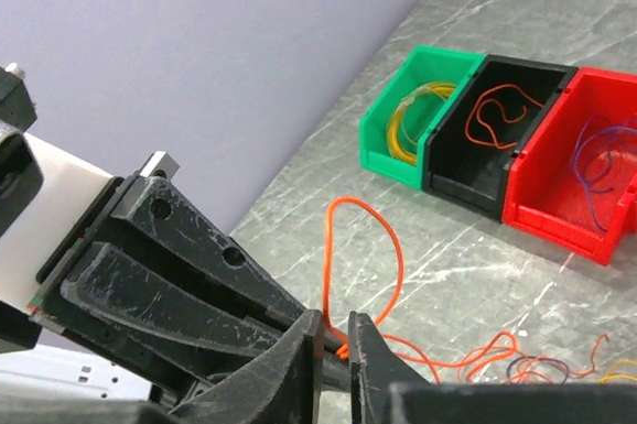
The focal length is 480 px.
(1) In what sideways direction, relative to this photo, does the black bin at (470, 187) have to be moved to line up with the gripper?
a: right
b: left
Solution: b
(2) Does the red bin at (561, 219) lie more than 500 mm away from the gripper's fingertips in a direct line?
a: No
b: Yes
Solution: a
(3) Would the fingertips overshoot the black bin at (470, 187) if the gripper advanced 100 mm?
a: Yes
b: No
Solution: b
